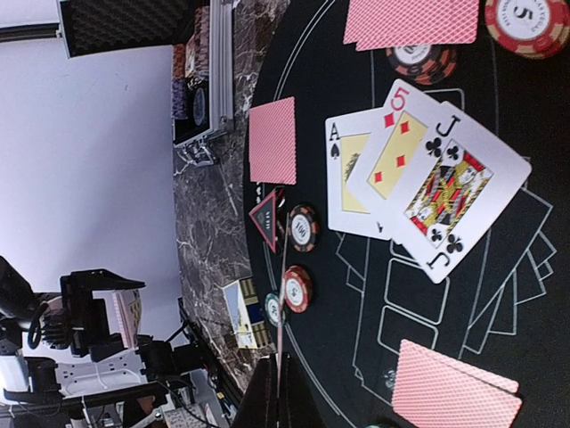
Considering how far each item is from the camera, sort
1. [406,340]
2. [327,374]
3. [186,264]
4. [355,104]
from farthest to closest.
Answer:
[186,264] > [327,374] > [355,104] > [406,340]

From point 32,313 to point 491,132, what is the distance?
474 millimetres

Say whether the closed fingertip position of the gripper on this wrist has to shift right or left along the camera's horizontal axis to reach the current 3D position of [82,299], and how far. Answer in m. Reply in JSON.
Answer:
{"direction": "left", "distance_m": 0.228}

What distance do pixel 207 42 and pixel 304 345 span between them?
15.24 inches

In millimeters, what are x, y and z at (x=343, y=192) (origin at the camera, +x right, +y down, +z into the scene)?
(50, -17, 226)

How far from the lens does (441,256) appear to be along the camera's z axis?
0.159m

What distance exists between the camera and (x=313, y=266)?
0.876 feet

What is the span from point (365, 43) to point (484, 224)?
0.134 meters

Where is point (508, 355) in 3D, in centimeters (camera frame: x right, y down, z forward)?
(12.6, 7.7, 12.1)

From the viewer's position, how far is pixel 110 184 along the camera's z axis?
66.3 cm

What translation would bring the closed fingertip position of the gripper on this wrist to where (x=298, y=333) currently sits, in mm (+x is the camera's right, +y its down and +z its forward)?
(22, 70, 205)

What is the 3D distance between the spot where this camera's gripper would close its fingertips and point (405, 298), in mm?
124

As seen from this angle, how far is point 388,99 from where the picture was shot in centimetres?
17.8

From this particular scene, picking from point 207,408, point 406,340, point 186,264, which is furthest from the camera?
point 207,408

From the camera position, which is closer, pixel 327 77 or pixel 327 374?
pixel 327 77

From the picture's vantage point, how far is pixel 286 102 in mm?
275

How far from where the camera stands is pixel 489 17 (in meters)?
0.098

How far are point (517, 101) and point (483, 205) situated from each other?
0.188 ft

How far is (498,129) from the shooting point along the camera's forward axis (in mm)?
122

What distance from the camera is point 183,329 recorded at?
0.691 m

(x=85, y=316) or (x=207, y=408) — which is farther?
(x=207, y=408)

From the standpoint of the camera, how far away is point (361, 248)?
216mm

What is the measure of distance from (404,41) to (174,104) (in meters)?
0.433

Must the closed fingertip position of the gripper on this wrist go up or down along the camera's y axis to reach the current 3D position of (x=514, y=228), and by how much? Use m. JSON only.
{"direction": "up", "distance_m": 0.045}

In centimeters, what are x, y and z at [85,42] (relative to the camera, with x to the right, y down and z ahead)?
(-32.1, -28.8, 38.5)

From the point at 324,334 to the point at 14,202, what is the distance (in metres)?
0.726

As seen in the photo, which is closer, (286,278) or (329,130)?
(329,130)
